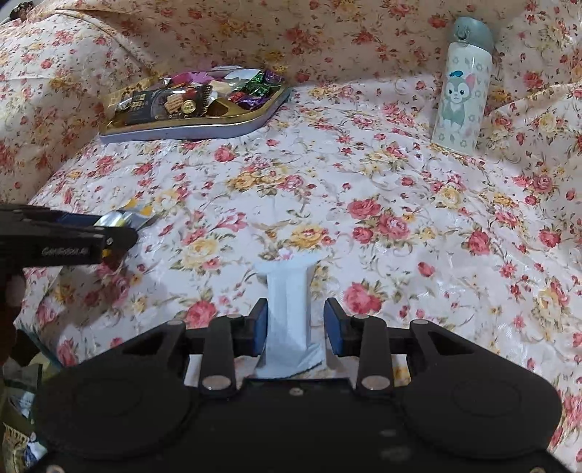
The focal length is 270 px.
Taking the spot at pixel column 87, row 259 as the reference, the spot at pixel column 332, row 128 is farther away by 18.1 cm.
In the real scene, the spot at pixel column 332, row 128 and the spot at pixel column 462, row 88 are separated by 18.3 cm, point to point.
The spot at pixel column 466, row 89 is at a depth of 25.3 cm.
Of the spot at pixel column 223, row 15 and the spot at pixel column 462, row 88, the shallower in depth is the spot at pixel column 462, row 88.
Judging by eye, the spot at pixel column 333, row 62 is 37.7 cm from the camera.
The distance from the spot at pixel column 87, row 259 to the spot at pixel column 333, row 62 is 43.3 cm.
